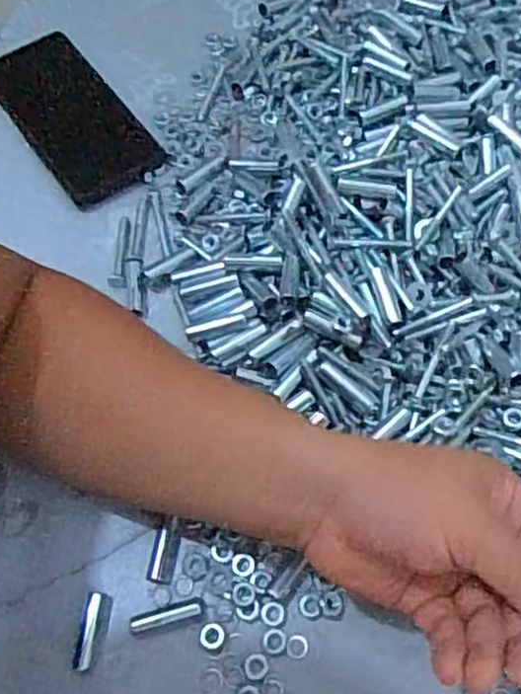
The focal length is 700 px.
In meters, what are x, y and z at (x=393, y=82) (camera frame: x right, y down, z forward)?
(0.100, -0.200, 0.523)

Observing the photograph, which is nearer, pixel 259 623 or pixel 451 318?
pixel 259 623

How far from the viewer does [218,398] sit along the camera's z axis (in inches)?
13.50

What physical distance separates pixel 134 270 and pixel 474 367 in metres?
0.23

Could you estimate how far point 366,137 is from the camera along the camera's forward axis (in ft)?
1.66

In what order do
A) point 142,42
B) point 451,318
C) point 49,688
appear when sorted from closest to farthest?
point 49,688, point 451,318, point 142,42

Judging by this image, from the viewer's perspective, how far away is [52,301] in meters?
0.39

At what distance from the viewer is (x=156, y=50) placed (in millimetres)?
582

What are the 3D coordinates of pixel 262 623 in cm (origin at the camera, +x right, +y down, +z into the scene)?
(0.2, 15.1, 38.5)

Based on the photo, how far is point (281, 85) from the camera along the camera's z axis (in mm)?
534

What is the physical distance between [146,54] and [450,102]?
252mm

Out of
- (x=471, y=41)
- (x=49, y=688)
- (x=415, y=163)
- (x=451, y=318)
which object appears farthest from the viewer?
(x=471, y=41)

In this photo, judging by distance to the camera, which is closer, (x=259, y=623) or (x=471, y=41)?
(x=259, y=623)

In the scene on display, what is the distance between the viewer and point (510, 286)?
0.43m

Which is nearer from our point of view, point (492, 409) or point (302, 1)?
point (492, 409)

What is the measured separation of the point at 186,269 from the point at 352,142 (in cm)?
15.4

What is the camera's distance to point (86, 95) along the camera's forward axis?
54.8 centimetres

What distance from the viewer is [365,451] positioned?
0.31 meters

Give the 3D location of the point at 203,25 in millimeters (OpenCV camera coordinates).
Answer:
(-47, -270, 592)

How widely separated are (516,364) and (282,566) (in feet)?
0.59

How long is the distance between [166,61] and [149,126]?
0.07 metres

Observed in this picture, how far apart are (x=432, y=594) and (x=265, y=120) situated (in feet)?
1.21

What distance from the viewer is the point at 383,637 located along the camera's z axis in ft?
1.25
